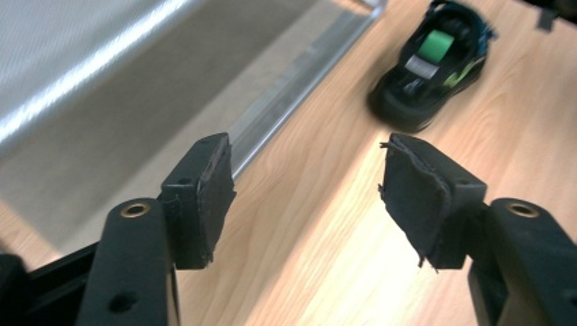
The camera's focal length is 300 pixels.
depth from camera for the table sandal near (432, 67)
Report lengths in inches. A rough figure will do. approx. 10 inches
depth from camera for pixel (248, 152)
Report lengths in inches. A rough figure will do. approx. 12 inches
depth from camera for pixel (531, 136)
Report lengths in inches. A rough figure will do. approx. 13 inches
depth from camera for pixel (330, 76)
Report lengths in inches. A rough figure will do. approx. 14 inches
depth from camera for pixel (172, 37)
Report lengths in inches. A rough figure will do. approx. 14 inches
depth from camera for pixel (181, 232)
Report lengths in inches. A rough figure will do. approx. 3 inches
